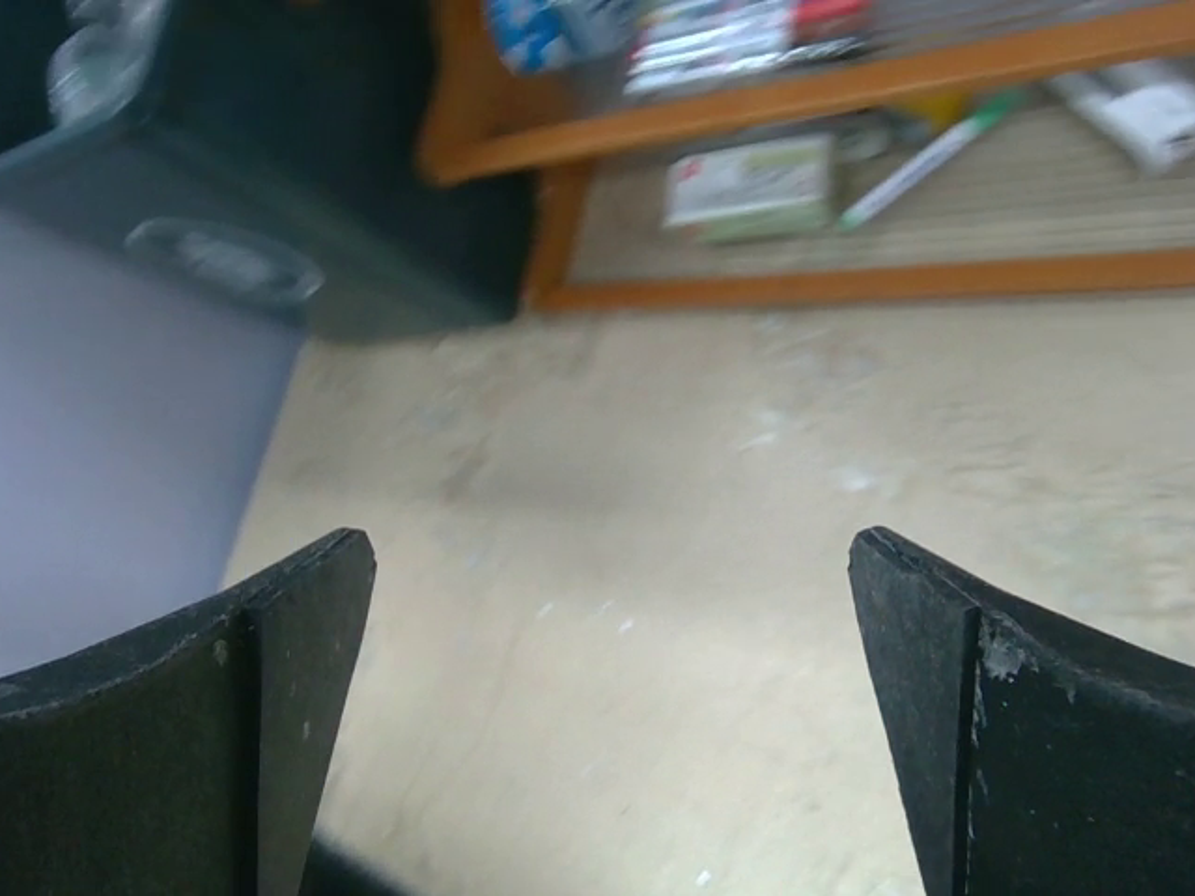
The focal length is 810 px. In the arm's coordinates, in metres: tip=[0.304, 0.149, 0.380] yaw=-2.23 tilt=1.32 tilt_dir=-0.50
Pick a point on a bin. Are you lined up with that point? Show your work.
Bin: pixel (243, 182)
Going straight down, the gripper lands at: (973, 700)
Error right in the picture ≈ -0.316 m
Error up in the picture ≈ 0.292 m
Picture right, in the arm's axes = (cos(yaw), sin(yaw)) = (cos(-2.23), sin(-2.23)) = (-0.612, -0.790)
Picture up, in the arm's axes = (-sin(yaw), cos(yaw)) = (0.790, -0.612)
Move = error right * picture right + error up * picture up = -0.316 * (-0.612, -0.790) + 0.292 * (0.790, -0.612) = (0.424, 0.071) m
Goal = tip + move = (0.304, 0.149) + (0.424, 0.071) = (0.728, 0.220) m
Distance to move = sqrt(0.424^2 + 0.071^2) = 0.430 m
Lined up (within 0.02 m)? 0.430 >= 0.02, so no
